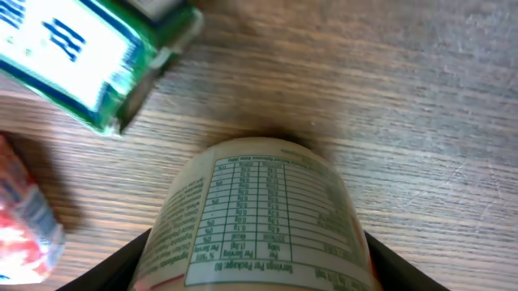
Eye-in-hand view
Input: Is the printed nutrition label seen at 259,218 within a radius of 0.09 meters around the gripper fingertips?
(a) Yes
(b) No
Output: (a)
